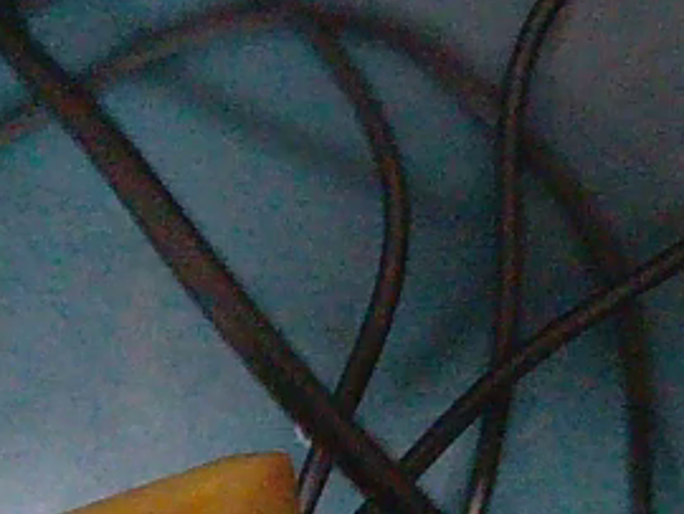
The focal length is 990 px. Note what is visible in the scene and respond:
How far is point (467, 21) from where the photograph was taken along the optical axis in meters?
0.13

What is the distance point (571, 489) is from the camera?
0.14 m

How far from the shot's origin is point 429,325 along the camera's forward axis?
0.448 ft

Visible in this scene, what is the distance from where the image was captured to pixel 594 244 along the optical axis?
13.1 cm

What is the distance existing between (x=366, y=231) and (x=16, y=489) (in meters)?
0.06

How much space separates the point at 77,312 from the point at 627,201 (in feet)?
0.25

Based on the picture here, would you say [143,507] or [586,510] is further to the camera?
[586,510]

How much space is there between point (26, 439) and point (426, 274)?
5.8cm

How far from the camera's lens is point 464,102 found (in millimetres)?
132

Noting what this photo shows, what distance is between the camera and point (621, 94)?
0.13m

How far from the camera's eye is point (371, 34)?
0.13m

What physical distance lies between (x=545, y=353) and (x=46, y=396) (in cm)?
6.8

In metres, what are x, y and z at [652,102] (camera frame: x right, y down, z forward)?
(0.042, -0.021, 0.129)

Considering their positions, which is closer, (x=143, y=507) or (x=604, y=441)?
(x=143, y=507)

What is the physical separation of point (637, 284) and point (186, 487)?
6.6 centimetres

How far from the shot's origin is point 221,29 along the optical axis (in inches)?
5.29

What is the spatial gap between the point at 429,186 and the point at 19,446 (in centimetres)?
6.5

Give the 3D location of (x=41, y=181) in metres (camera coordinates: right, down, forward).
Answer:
(-0.040, -0.011, 0.141)

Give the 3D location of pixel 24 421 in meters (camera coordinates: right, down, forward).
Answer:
(-0.042, 0.021, 0.145)

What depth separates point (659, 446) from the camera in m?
0.13
